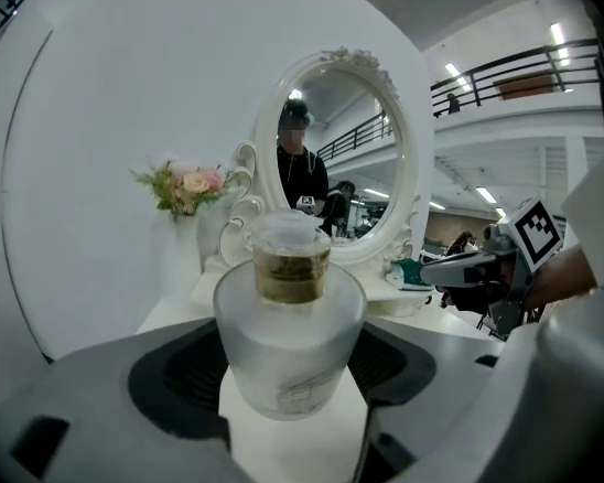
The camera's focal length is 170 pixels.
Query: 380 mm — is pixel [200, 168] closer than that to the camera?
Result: Yes.
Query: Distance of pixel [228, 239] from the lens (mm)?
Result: 374 mm.
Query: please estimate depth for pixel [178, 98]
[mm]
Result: 268 mm.
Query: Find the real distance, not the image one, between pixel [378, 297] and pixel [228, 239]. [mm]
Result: 423 mm.
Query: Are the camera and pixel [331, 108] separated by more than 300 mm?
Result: Yes.
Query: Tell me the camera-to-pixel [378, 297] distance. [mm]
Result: 436 mm.
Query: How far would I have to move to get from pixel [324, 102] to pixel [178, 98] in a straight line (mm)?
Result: 413 mm.
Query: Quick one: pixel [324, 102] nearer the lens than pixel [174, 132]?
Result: No.
